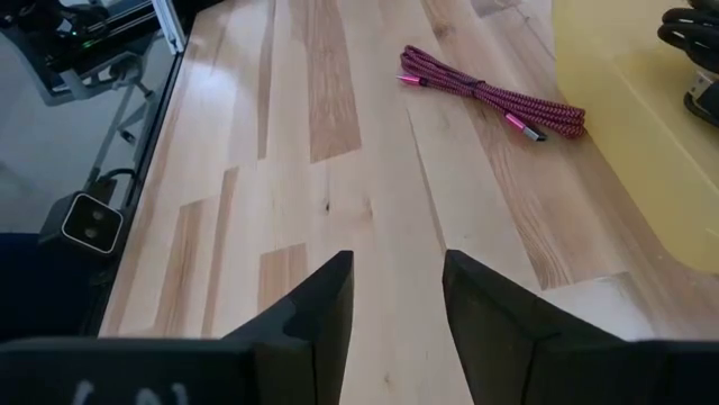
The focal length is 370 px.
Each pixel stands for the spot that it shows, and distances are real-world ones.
How much distance lies between the spot at pixel (174, 250) and the spot at pixel (613, 305), point to point?
30.8 centimetres
Not the pixel distance, the real one: how far is the spot at pixel (174, 136) from the spot at pixel (223, 216)?
15.3 centimetres
Which one is farther, camera-wise: the spot at pixel (223, 216) or the spot at pixel (183, 140)?
the spot at pixel (183, 140)
Who's closer to the camera, the spot at pixel (419, 51) or the spot at pixel (613, 305)?
the spot at pixel (613, 305)
depth of the spot at pixel (116, 266)
31.1 centimetres
The spot at pixel (174, 250): less than 12 centimetres from camera? Yes or no?
no
How far do you reckon the spot at pixel (419, 51) is from the spot at pixel (116, 266)?
32.3 centimetres
Give me the depth of the spot at pixel (174, 136).
39.6 centimetres
